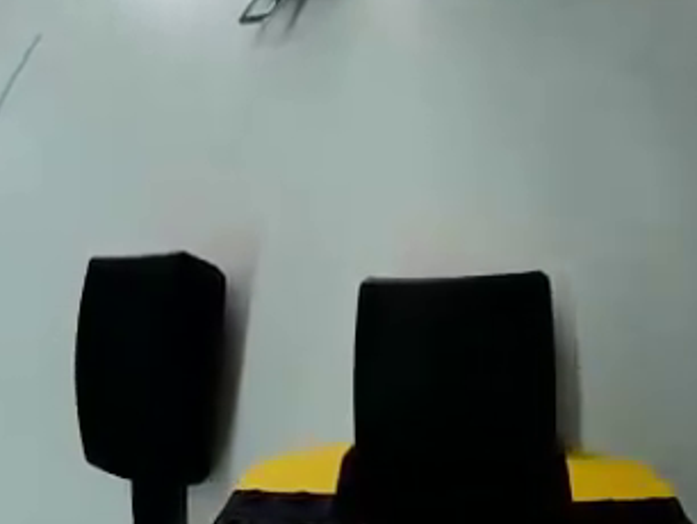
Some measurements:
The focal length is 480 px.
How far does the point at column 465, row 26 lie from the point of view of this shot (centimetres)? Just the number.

19.9

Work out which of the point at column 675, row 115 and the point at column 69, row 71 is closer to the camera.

point at column 675, row 115

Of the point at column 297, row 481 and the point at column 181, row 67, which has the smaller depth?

point at column 297, row 481

